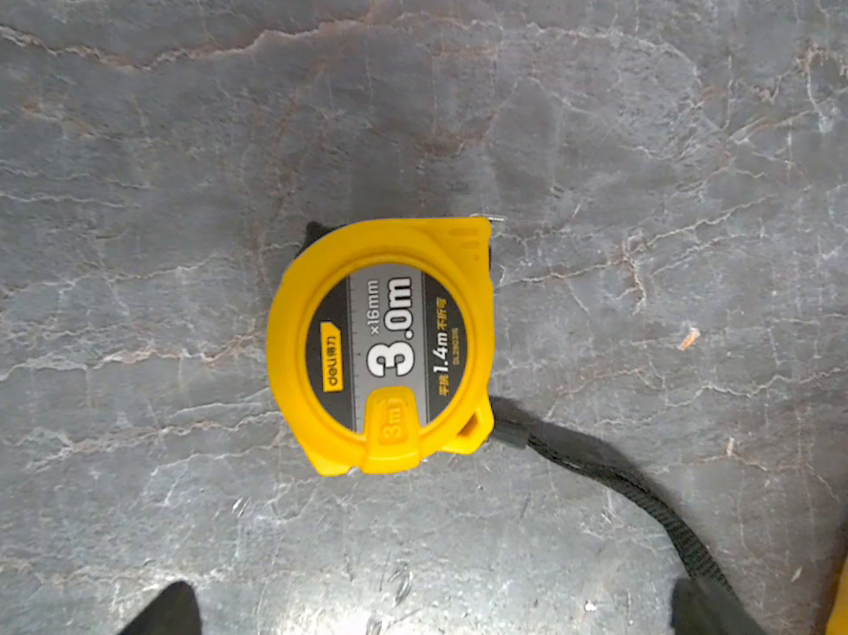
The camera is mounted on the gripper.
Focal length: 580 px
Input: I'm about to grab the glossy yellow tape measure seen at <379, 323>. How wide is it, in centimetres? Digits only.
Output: 5.6
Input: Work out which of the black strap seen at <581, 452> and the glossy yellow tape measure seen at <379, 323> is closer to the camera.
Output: glossy yellow tape measure
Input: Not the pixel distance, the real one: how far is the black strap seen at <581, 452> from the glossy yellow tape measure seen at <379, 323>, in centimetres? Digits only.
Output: 8.7
